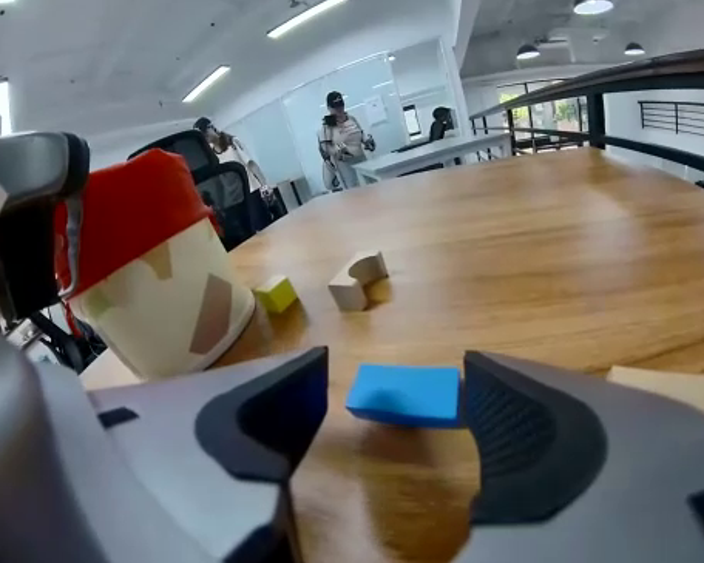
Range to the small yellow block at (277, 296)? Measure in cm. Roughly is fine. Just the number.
25
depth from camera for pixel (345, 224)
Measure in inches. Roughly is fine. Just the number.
18
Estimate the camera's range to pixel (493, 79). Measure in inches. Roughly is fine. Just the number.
138
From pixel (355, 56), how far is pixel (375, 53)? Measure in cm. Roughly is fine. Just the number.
34
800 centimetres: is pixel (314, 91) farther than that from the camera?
no
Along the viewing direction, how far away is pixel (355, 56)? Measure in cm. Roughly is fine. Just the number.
274
